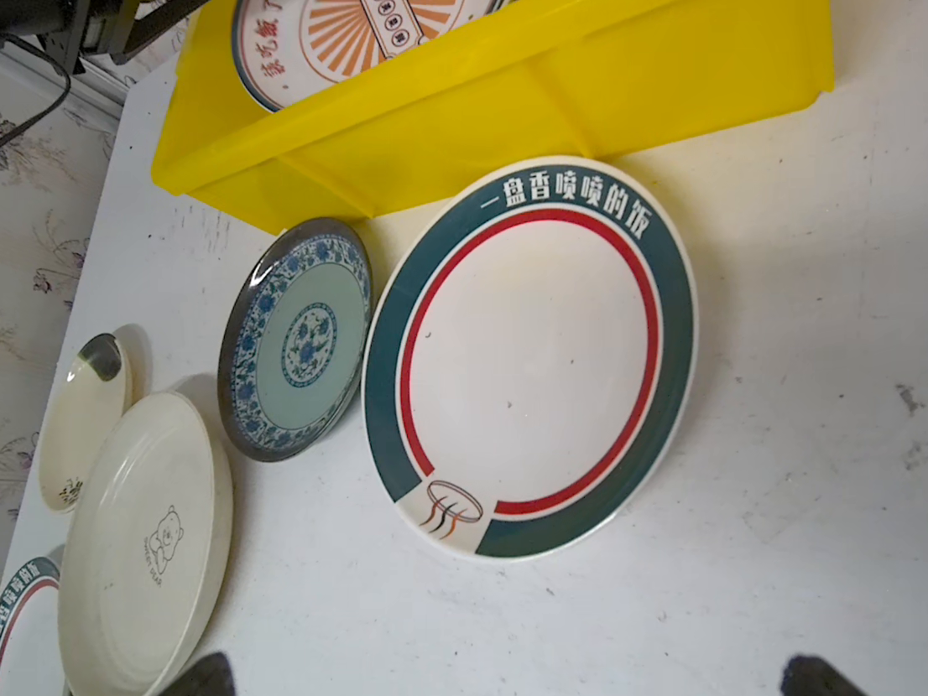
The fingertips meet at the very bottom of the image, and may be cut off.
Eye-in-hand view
Q1. Which way to the green-rimmed plate @ <529, 361> from the tool tip, left or right?
A1. Easy: right.

Q2. Is the teal plate @ <300, 316> located on the left relative to the gripper in this image?
A2. yes

Q3. Tell me the along-axis distance from the gripper's tips to the teal plate @ <300, 316>.
A3. Roughly 11.6 inches ahead of the tips.

